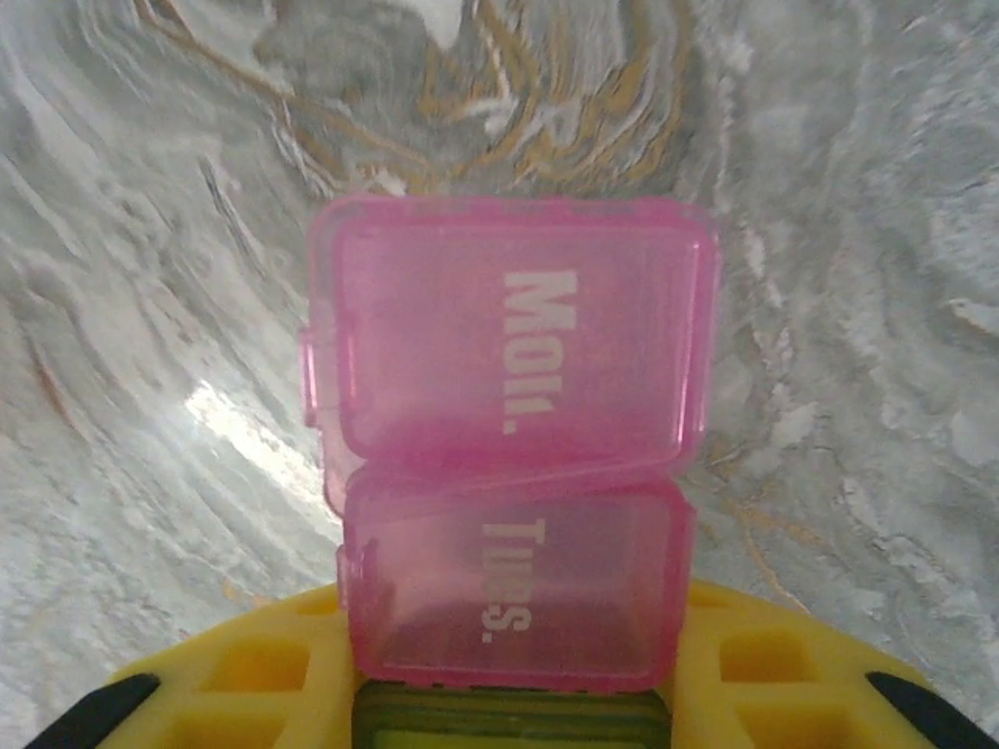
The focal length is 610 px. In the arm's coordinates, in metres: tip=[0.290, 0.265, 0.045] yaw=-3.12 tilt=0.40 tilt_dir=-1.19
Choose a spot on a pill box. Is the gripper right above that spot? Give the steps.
Pill box: pixel (514, 470)
Spot straight below the gripper: (508, 605)
Gap right in the picture ~ 0.004 m
Gap up in the picture ~ 0.026 m
Picture right, in the arm's axes = (cos(yaw), sin(yaw)) = (cos(-3.12), sin(-3.12)) = (-1.000, -0.022)
Picture up, in the arm's axes = (-sin(yaw), cos(yaw)) = (0.022, -1.000)
Move = gap right * picture right + gap up * picture up = 0.004 * (-1.000, -0.022) + 0.026 * (0.022, -1.000) = (-0.003, -0.026) m
New position = tip + move = (0.290, 0.265) + (-0.003, -0.026) = (0.287, 0.239) m
Distance to move = sqrt((-0.003)**2 + (-0.026)**2) = 0.026 m
Lined up (within 0.02 m)? 0.026 >= 0.02, so no
